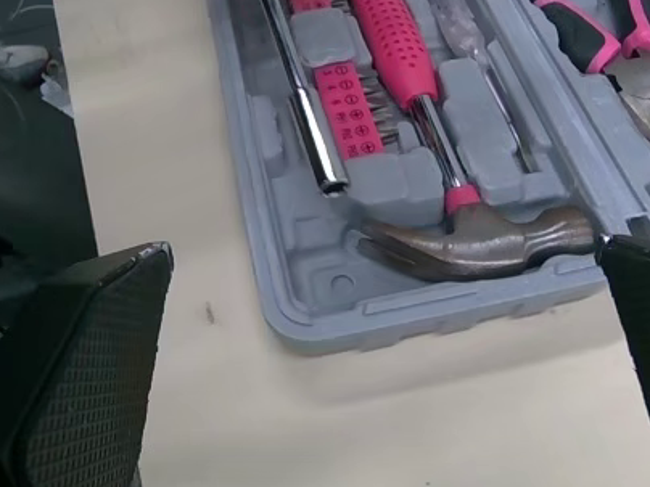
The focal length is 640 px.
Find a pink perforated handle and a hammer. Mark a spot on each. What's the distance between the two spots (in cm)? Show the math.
Pink perforated handle: pixel (403, 60), depth ≈ 24.7 cm
Hammer: pixel (480, 246), depth ≈ 20.3 cm
Difference across the image ≈ 7.2 cm
Depth difference = 24.7 - 20.3 = 4.4 cm
Distance = √(difference across the image² + depth difference²) = √(7.2² + 4.4²) = 8.4 cm
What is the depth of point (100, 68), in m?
0.273
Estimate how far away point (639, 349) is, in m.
0.090
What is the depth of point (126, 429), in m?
0.081
